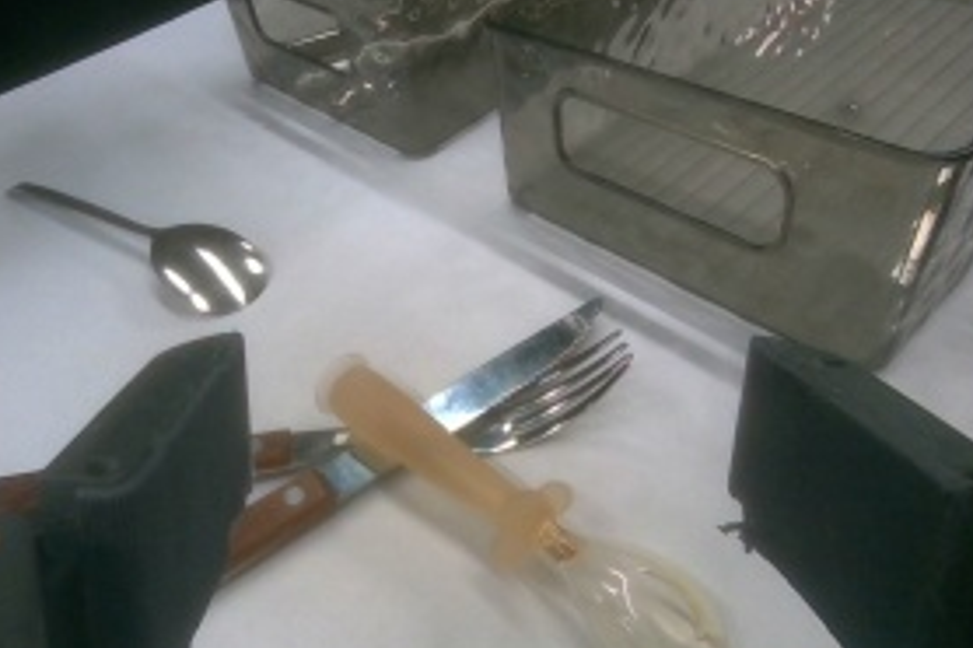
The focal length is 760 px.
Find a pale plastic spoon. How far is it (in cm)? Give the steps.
Location: (649, 614)
Endpoints: (494, 563), (564, 485)
Size in the image = sqrt((564 - 494)^2 + (563 - 485)^2) = 105 px
Actual size ≈ 2.7 cm
Depth = focal length * actual size / size in the image = 760 * 2.7 / 105 = 19.5 cm
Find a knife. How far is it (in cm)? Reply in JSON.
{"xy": [302, 502], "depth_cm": 21.1}
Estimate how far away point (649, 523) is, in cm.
20.2
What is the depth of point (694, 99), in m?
0.206
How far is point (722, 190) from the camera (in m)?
0.291
